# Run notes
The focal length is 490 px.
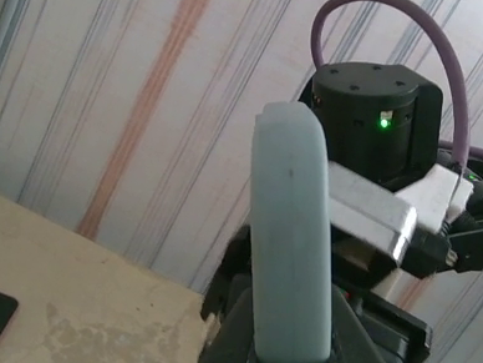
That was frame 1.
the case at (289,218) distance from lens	70 millimeters
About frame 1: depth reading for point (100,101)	753 millimeters
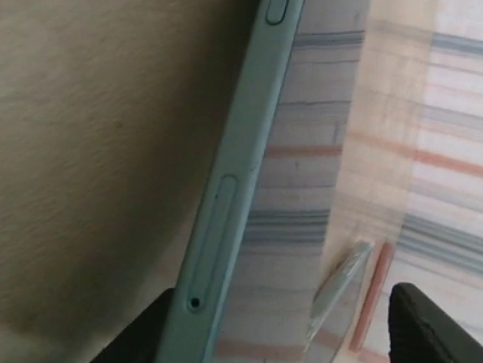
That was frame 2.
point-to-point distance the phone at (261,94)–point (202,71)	20 millimeters
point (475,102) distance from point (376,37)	376 millimeters
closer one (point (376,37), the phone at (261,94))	the phone at (261,94)
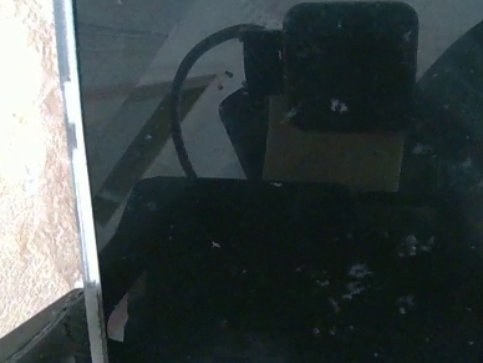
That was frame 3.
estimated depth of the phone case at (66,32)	83 millimeters
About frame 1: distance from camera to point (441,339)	839 millimeters
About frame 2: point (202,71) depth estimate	96 millimeters
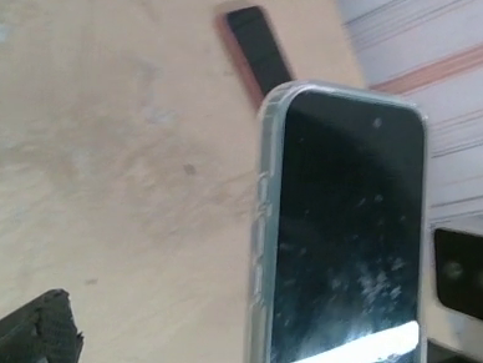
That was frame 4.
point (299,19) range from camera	587 millimeters
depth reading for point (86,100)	357 millimeters
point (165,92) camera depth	411 millimeters
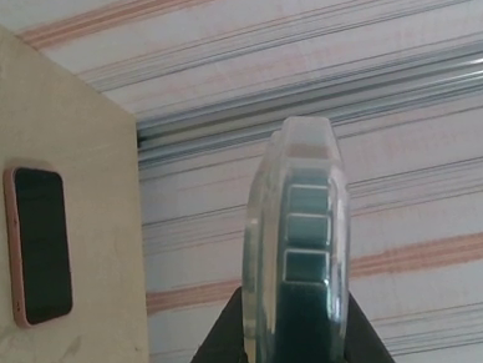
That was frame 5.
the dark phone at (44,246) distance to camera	497 millimeters
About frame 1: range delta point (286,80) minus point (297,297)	644 millimeters
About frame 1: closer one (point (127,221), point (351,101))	point (351,101)
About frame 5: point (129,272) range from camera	664 millimeters
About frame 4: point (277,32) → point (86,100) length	266 millimeters
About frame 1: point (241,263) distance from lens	234 millimeters
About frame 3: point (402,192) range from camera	80 millimeters
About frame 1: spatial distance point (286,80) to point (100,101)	287 millimeters
